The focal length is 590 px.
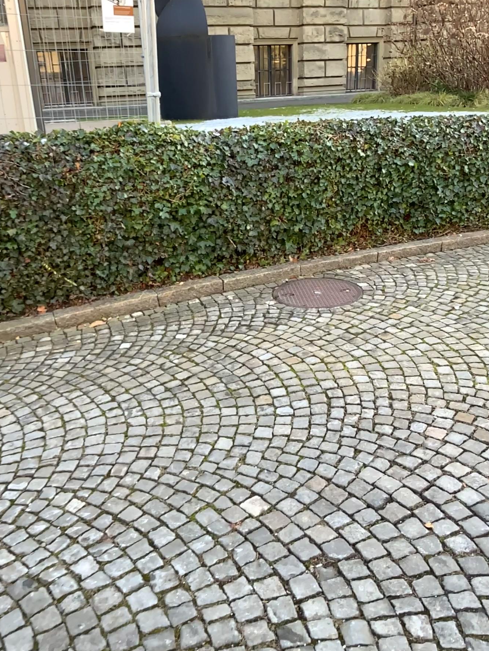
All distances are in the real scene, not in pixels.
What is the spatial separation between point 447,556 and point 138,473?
1.41 meters

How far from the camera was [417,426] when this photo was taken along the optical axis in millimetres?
2995

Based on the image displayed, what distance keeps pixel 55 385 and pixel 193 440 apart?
1190mm

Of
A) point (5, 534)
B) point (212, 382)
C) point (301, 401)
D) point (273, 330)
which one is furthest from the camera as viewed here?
point (273, 330)

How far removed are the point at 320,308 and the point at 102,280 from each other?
1.83 metres

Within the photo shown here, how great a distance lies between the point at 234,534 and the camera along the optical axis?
2.39 metres

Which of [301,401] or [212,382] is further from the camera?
[212,382]

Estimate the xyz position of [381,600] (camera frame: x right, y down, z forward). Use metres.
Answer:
(0.47, 0.94, 2.04)

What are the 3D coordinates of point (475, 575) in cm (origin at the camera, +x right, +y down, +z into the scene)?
(82, 89, 212)

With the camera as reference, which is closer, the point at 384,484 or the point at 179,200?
the point at 384,484

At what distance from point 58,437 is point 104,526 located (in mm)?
829

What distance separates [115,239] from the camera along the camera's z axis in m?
4.83

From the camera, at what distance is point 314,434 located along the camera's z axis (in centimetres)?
301

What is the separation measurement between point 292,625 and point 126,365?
7.49 ft

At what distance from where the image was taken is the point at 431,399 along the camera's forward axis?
3.24m

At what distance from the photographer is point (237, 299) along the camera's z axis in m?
4.85

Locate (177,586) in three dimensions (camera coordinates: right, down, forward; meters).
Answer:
(-0.24, 0.94, 2.14)

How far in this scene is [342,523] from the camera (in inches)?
94.7

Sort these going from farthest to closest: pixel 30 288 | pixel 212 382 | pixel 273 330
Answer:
pixel 30 288
pixel 273 330
pixel 212 382

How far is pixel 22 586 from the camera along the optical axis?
7.24ft

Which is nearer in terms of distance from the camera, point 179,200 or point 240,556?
point 240,556

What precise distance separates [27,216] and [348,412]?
295 centimetres

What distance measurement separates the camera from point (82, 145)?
15.4ft
